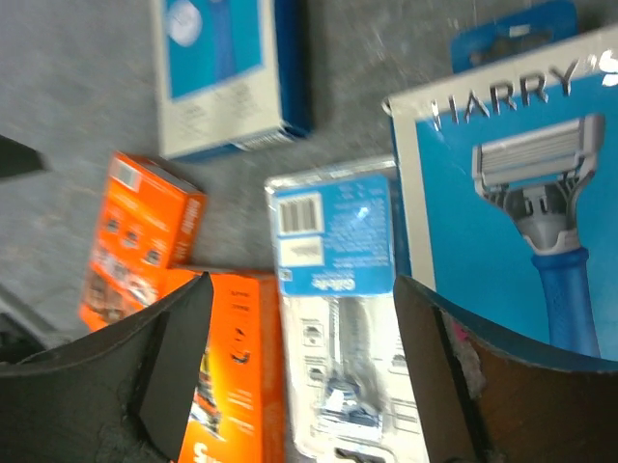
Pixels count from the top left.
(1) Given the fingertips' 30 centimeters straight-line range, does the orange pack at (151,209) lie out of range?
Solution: no
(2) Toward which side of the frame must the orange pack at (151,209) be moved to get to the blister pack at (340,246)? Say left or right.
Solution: right
